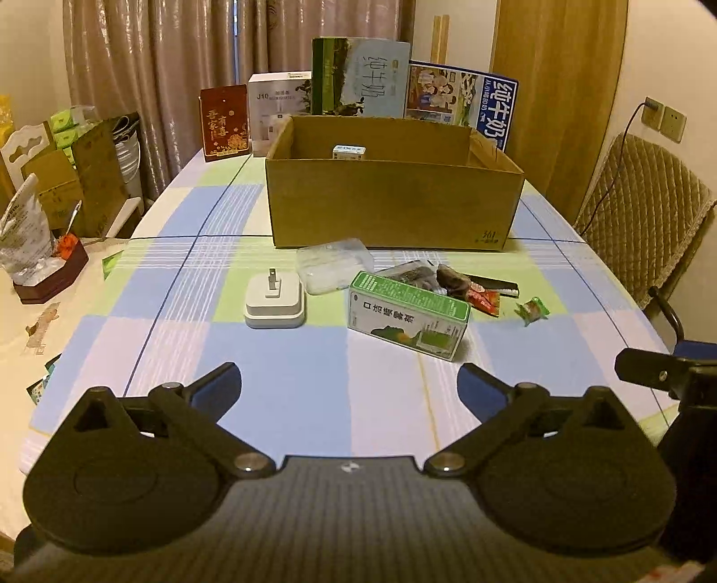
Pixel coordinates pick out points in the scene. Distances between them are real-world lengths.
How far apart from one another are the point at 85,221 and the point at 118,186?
13.48 inches

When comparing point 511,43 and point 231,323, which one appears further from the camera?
point 511,43

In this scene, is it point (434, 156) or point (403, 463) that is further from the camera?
point (434, 156)

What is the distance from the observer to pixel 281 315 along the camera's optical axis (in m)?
0.34

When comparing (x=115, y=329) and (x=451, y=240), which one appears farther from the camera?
(x=451, y=240)

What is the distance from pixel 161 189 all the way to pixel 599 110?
6.656 feet

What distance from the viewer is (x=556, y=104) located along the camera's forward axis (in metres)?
0.75

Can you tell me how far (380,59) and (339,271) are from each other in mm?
487

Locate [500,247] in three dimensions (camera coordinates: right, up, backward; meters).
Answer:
(0.229, 0.055, -0.467)

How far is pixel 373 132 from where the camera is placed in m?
0.55

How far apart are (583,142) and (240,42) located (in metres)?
1.47

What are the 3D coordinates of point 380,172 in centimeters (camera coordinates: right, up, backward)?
(3.7, 13.2, -38.2)

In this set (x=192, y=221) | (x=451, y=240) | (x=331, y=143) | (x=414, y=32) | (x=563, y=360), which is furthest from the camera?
(x=414, y=32)

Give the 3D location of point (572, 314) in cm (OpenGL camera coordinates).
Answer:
(29.8, -4.1, -37.2)

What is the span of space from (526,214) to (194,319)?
587 mm

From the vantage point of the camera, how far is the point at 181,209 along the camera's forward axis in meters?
0.53

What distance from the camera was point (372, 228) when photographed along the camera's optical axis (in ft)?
1.43

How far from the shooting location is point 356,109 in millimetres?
657

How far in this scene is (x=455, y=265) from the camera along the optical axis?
445mm

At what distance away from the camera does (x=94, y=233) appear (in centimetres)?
96.8

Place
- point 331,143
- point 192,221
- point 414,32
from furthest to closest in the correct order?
point 414,32, point 331,143, point 192,221

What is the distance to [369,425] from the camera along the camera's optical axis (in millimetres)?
266

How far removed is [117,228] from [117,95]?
86.4 cm
